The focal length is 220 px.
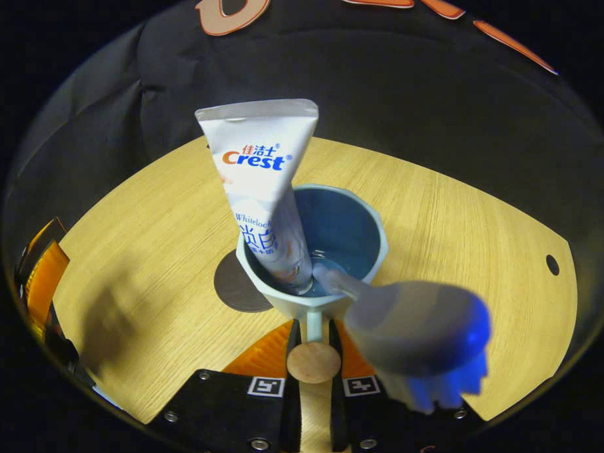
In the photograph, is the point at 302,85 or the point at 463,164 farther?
the point at 302,85

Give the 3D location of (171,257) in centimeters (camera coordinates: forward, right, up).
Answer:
(25.8, -18.7, -4.9)

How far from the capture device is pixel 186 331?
0.603ft

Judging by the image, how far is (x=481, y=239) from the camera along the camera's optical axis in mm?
242

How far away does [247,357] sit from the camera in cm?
8.1

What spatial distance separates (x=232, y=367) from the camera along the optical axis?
0.232ft

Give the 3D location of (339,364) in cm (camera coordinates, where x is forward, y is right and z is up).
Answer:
(7.0, 1.5, -6.6)

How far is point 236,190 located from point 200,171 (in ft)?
1.360

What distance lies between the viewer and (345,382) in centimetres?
5.8

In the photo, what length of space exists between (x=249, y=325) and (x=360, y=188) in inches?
11.04

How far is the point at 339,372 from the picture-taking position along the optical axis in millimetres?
67

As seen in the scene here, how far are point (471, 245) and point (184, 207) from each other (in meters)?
0.477

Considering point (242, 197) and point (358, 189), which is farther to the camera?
point (358, 189)

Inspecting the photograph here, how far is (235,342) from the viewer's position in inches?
7.01

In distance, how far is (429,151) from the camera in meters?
0.318

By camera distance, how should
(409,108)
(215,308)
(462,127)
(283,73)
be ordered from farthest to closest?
1. (283,73)
2. (409,108)
3. (462,127)
4. (215,308)

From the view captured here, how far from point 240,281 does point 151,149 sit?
0.718 meters
